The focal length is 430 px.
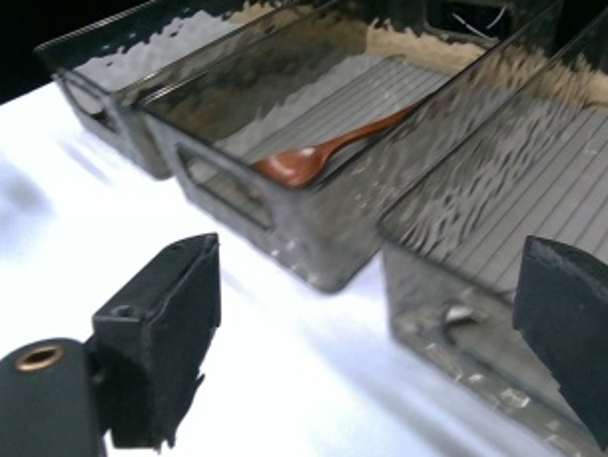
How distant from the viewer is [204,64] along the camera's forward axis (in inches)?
12.61

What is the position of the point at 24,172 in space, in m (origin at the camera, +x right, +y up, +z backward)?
(-0.243, 0.049, -0.388)

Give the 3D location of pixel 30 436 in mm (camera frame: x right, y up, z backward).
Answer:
(-29, -22, -48)

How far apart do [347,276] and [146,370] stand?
181mm

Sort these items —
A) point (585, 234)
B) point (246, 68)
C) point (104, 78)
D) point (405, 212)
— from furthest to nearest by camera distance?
point (104, 78) > point (246, 68) > point (585, 234) > point (405, 212)

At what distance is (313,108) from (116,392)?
0.34 meters

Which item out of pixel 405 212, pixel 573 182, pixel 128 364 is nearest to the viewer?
pixel 128 364

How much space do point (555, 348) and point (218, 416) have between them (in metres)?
0.16

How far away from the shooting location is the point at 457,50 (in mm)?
367

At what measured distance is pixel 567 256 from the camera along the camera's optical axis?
0.269ft

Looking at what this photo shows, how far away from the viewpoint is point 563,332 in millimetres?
80

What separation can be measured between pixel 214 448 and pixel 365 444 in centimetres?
6.7

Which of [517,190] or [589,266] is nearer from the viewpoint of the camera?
[589,266]

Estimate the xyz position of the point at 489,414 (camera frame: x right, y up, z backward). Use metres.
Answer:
(0.078, -0.078, -0.179)

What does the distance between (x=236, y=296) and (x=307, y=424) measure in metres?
0.09

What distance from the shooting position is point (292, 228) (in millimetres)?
210

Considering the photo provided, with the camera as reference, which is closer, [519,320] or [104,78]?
[519,320]

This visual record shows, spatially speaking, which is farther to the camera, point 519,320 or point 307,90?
point 307,90

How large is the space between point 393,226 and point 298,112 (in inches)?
8.63

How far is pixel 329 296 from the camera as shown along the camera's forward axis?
0.24 metres

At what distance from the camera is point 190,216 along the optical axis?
1.004 ft

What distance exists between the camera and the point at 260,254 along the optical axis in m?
0.27

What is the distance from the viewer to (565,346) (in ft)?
0.26
